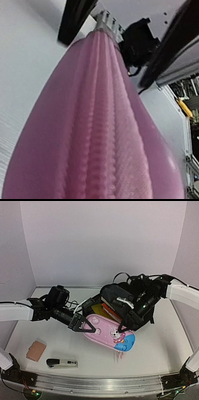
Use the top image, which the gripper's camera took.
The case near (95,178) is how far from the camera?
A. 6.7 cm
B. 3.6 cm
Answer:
A.
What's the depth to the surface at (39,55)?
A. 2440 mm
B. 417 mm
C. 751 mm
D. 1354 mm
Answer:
B.
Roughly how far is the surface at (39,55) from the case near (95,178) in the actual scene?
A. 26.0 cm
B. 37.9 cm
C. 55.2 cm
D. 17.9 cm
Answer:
B.
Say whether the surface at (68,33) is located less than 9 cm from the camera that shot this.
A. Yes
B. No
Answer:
B.
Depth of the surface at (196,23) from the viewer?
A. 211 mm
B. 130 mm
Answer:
B.
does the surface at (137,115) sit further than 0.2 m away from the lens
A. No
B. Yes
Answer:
A.
